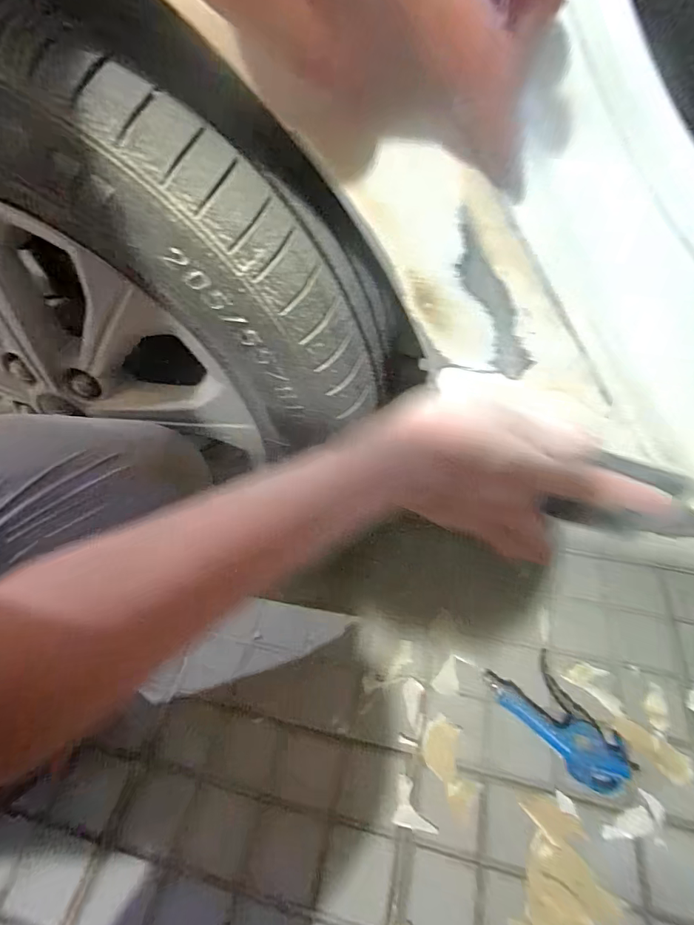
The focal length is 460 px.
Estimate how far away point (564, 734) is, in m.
0.509
